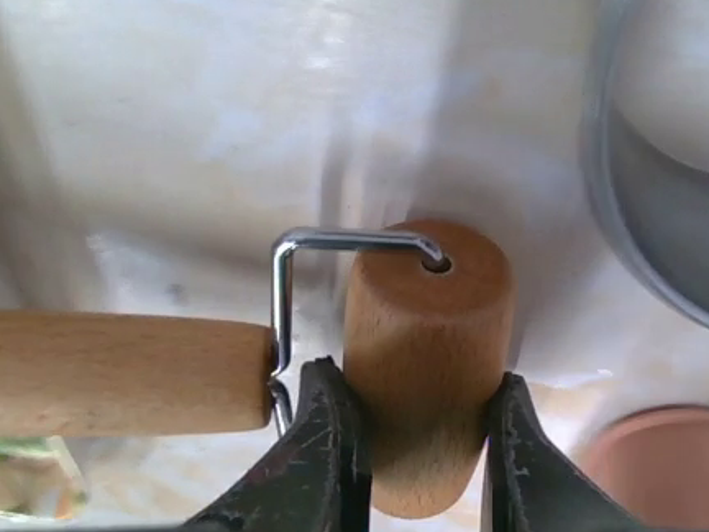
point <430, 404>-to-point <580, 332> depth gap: 0.021 meters
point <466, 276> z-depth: 0.118 meters
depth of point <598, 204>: 0.103 meters
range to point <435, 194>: 0.128 meters
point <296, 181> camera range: 0.133 meters
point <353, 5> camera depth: 0.108 meters
